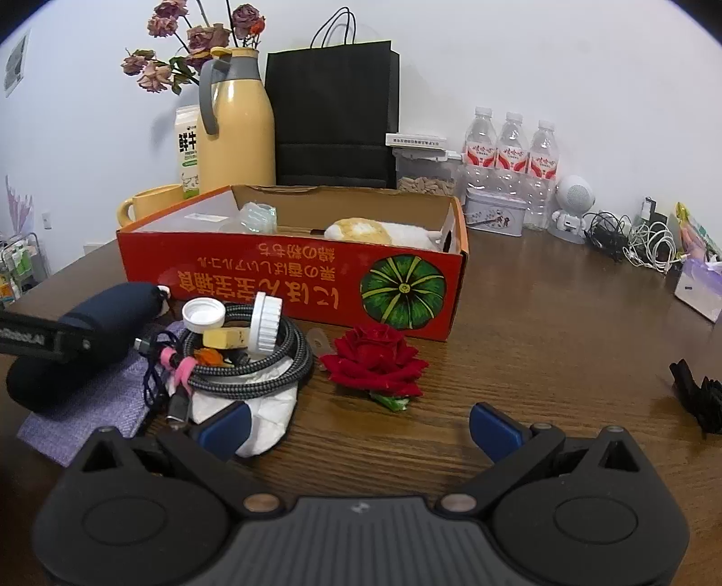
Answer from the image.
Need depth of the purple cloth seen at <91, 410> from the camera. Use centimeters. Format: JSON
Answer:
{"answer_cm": 14.4}
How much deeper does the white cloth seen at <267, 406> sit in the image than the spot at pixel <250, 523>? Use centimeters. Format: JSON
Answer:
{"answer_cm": 12.5}
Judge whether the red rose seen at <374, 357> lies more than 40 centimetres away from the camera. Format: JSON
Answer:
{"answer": false}
